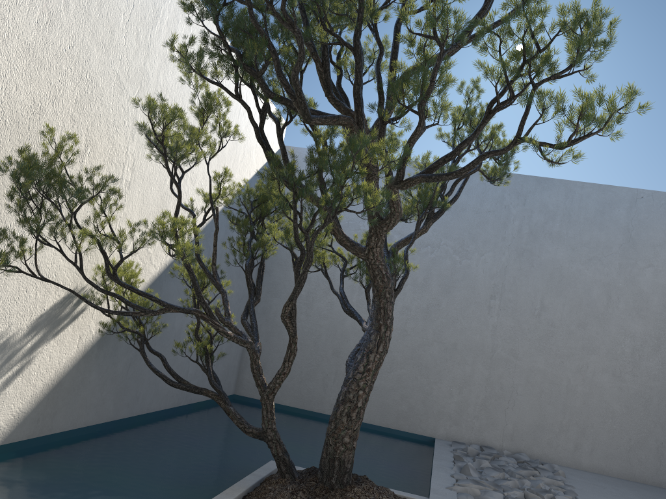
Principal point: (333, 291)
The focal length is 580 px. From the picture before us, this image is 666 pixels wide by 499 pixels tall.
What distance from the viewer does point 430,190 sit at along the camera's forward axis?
3371 mm

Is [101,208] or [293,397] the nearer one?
[101,208]

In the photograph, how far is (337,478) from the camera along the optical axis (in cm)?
288

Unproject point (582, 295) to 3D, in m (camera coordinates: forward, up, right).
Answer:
(5.57, -0.05, 2.41)

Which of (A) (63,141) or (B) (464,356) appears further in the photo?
(B) (464,356)

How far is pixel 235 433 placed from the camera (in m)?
4.45

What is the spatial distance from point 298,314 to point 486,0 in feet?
13.2

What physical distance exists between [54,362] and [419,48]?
2.51 m

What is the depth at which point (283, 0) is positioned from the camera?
2.02 meters

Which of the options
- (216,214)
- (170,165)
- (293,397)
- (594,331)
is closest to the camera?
(216,214)

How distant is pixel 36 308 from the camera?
9.82 feet

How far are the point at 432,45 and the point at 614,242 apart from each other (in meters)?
4.16

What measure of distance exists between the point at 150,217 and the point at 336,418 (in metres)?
2.00

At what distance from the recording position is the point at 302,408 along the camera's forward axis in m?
5.98

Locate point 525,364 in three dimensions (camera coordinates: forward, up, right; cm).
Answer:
(561, -72, 188)

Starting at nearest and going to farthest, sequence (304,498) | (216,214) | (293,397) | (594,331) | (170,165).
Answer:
(304,498) < (216,214) < (170,165) < (594,331) < (293,397)

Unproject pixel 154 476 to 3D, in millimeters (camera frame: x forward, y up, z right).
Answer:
(3018, -974, -937)

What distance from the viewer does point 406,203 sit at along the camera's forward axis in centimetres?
353

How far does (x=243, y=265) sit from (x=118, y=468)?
9.77 feet

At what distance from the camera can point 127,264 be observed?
335 centimetres

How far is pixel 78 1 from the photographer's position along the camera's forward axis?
2.91 m

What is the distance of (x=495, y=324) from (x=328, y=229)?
3.32 metres

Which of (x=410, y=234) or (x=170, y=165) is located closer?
(x=410, y=234)
